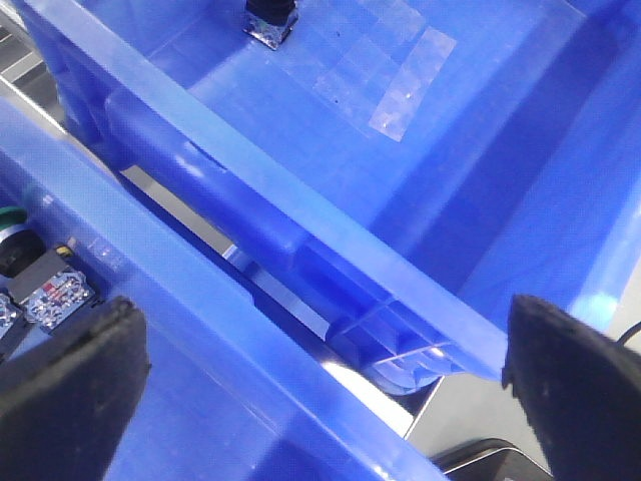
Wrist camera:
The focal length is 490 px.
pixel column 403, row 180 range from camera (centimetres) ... 38.7
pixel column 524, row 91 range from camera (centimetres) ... 44.2
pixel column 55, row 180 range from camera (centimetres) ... 18.2
